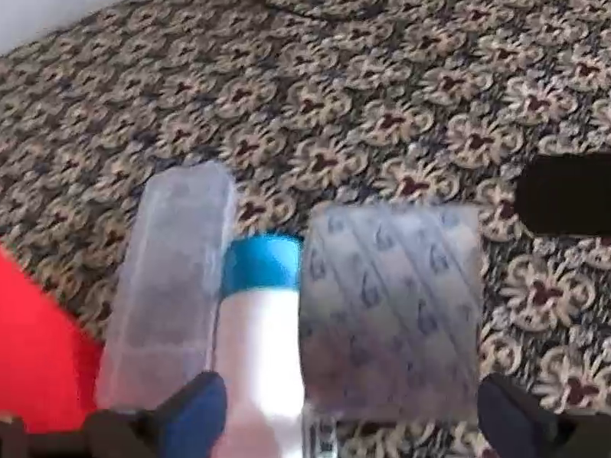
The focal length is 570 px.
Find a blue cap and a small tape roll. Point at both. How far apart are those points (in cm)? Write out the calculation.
Blue cap: pixel (255, 262), depth ≈ 26.1 cm
Small tape roll: pixel (390, 279), depth ≈ 17.9 cm
Gap across the image ≈ 5.8 cm
Depth gap = 26.1 - 17.9 = 8.2 cm
Straight-line distance = sqrt(gap across the image^2 + depth gap^2) = sqrt(5.8^2 + 8.2^2) = 10.0 cm
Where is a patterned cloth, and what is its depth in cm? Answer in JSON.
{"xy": [485, 68], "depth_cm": 34.5}
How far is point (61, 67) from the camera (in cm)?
43.4
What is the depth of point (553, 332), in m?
0.24
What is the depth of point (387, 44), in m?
0.37
